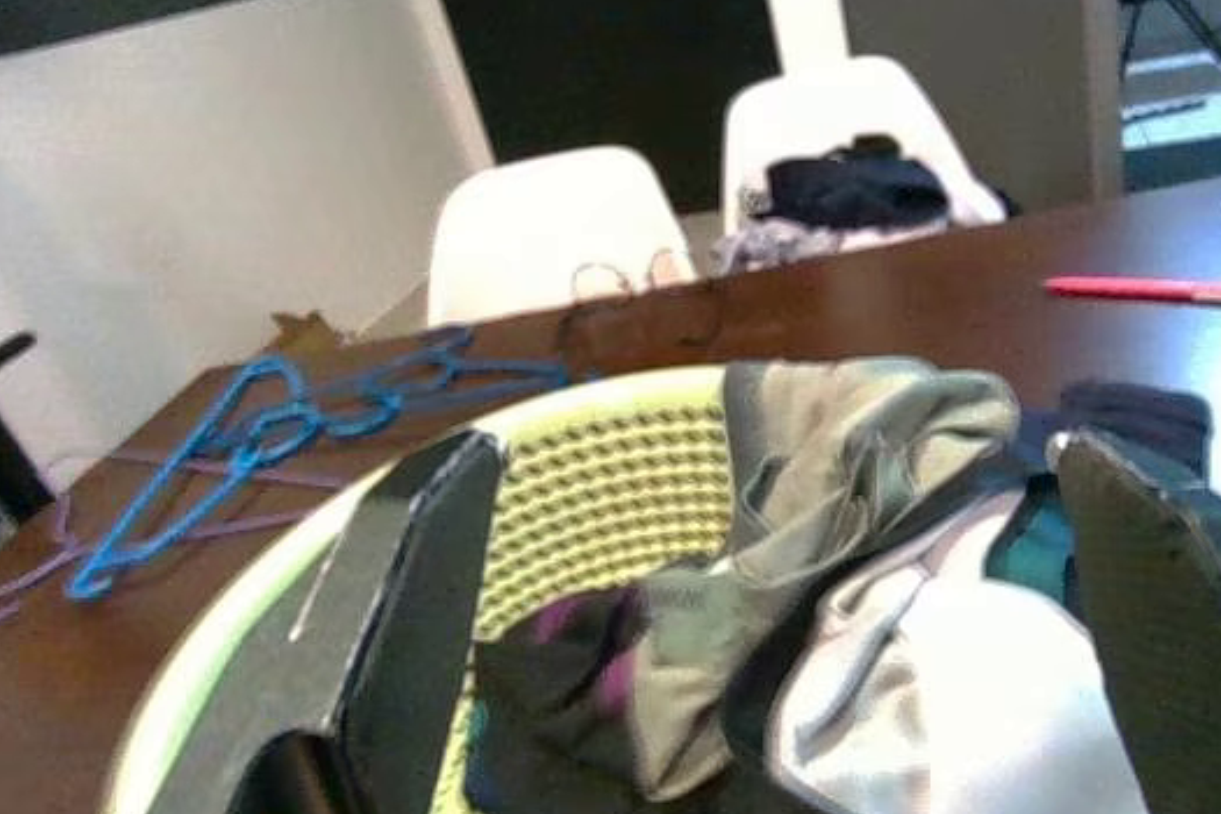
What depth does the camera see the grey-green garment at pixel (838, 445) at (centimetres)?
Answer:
32.6 cm
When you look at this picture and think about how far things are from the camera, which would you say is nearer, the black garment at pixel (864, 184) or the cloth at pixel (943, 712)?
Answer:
the cloth
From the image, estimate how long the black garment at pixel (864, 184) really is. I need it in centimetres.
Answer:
21.9 cm
